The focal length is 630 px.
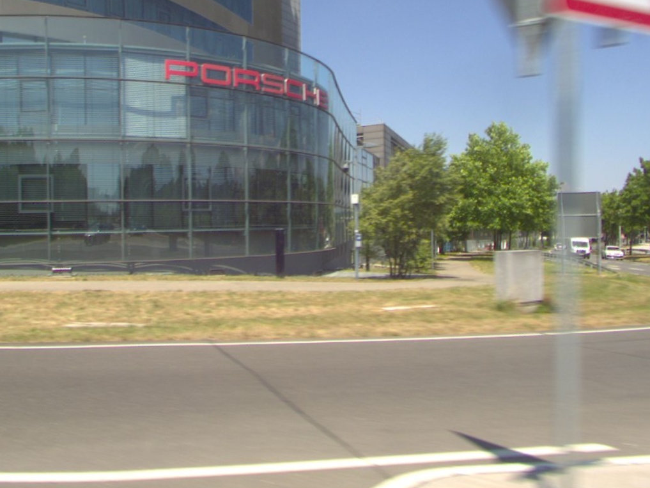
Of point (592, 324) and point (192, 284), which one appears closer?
point (592, 324)

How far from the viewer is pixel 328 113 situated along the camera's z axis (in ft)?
101

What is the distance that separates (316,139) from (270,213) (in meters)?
4.95

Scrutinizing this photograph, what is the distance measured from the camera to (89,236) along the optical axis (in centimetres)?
2270

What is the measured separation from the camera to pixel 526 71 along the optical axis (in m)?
3.20

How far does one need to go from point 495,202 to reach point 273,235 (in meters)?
43.9

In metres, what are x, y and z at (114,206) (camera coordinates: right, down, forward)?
(-8.20, -1.40, 23.54)

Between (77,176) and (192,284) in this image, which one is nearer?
(192,284)

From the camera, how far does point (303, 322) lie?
1118cm

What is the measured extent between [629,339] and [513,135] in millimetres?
61903

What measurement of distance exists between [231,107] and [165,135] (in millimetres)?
3210

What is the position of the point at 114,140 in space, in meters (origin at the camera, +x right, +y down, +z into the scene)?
(-7.71, -3.63, 22.05)

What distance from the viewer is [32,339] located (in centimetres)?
863

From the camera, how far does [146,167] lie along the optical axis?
2372 centimetres

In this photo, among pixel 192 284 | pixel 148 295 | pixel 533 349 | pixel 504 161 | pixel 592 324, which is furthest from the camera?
pixel 504 161

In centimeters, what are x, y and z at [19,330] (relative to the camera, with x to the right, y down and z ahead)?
(-471, 130, 921)

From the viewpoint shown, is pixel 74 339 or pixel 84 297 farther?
pixel 84 297

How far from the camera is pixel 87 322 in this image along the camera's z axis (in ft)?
34.7

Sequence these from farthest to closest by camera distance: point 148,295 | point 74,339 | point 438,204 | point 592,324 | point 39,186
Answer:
point 438,204, point 39,186, point 148,295, point 592,324, point 74,339

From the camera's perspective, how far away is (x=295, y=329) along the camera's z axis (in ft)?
34.9

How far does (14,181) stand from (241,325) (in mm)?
15670

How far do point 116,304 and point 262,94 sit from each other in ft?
49.5

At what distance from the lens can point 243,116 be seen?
2544 cm
